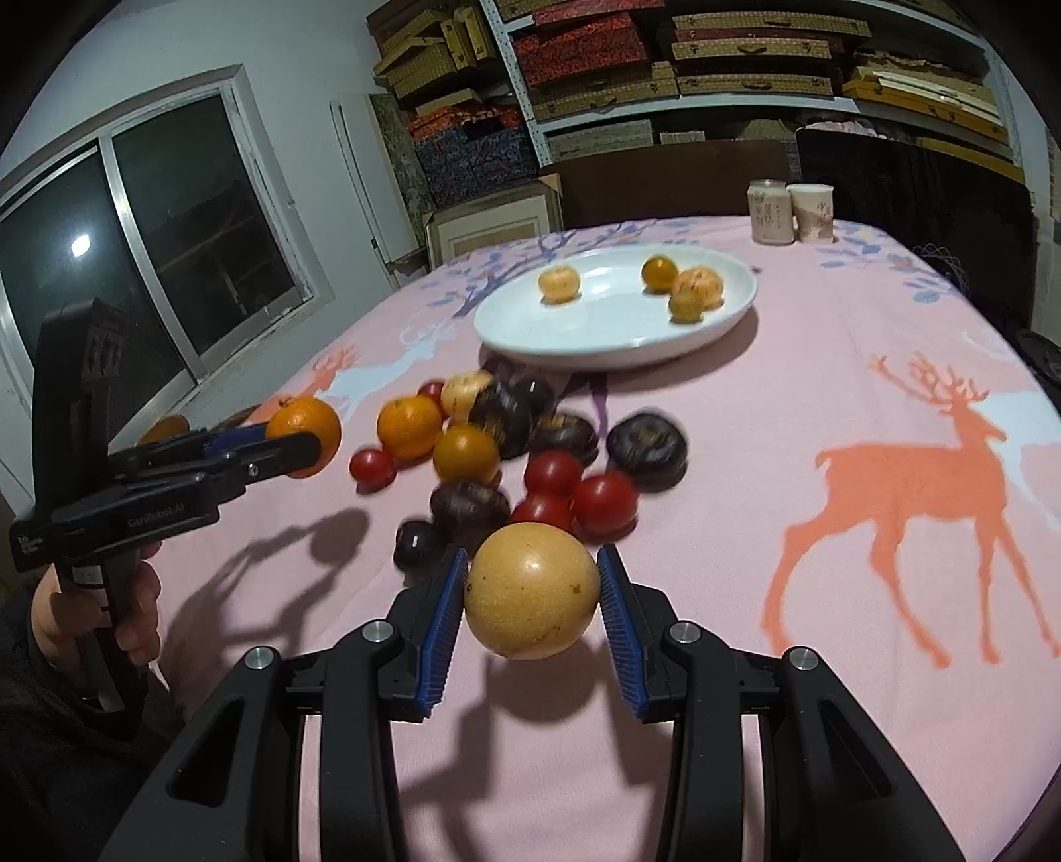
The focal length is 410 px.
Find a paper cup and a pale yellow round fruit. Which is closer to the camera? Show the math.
Paper cup: pixel (812, 201), depth ≈ 37.8 cm
Pale yellow round fruit: pixel (532, 587), depth ≈ 10.1 cm
Depths: 10.1 < 37.8
Closer to the camera: pale yellow round fruit
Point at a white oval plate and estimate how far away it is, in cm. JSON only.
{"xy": [617, 324], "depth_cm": 34.2}
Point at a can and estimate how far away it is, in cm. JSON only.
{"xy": [768, 195], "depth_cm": 40.2}
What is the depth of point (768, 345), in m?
0.269
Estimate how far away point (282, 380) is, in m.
1.271
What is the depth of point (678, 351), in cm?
25.8
